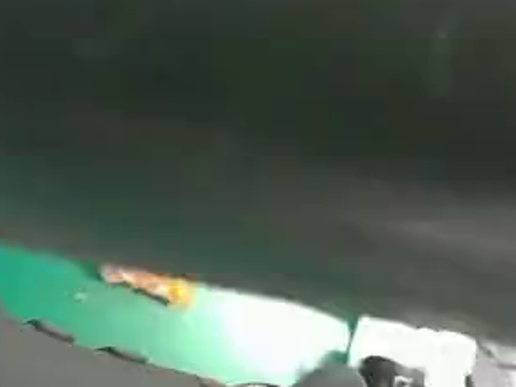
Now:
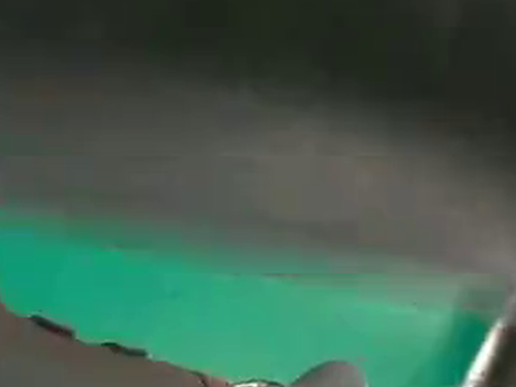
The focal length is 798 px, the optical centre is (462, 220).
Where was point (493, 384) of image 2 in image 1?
out of view
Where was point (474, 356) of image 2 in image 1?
out of view
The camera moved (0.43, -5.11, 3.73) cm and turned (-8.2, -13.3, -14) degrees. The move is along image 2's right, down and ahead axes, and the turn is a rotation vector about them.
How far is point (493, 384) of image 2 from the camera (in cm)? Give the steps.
Match in image 1: out of view, so can't triangulate
Estimated depth ~ 92.8 cm
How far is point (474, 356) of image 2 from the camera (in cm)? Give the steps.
Match in image 1: out of view, so can't triangulate
Estimated depth ~ 95.1 cm
